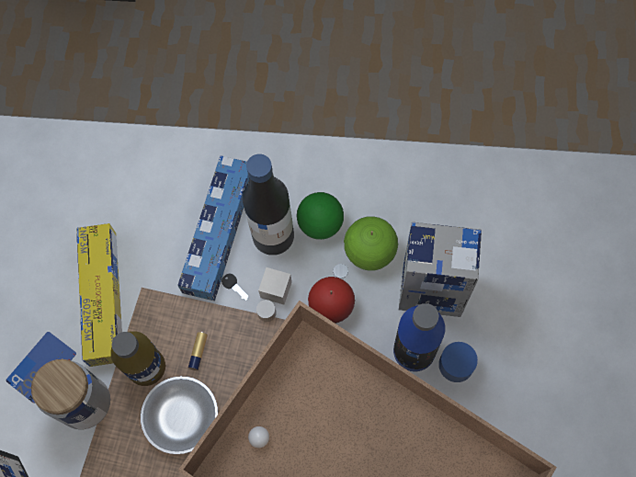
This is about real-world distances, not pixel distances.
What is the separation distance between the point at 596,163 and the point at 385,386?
0.459m

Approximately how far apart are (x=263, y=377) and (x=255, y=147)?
1.142 ft

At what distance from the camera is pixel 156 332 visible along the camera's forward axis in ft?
3.943

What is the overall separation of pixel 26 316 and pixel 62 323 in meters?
0.053

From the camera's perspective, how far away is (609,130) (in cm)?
207.4

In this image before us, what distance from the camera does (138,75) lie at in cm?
216.0

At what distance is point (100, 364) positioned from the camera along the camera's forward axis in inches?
46.54

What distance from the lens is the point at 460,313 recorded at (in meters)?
1.185

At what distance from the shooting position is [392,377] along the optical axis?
1.157 metres

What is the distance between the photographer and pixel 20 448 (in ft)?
3.782

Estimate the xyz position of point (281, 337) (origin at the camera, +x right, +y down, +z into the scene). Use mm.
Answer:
(-48, 130, 1143)

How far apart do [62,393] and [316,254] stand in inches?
15.50

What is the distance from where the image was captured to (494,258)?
1230 mm

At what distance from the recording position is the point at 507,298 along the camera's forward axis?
3.965ft

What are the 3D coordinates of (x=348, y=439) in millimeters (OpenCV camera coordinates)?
(40, 264, 1140)

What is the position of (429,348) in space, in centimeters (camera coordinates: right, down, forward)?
(13.6, 13.5, 106.1)

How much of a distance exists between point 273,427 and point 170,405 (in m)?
0.141

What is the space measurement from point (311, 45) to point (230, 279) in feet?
3.611
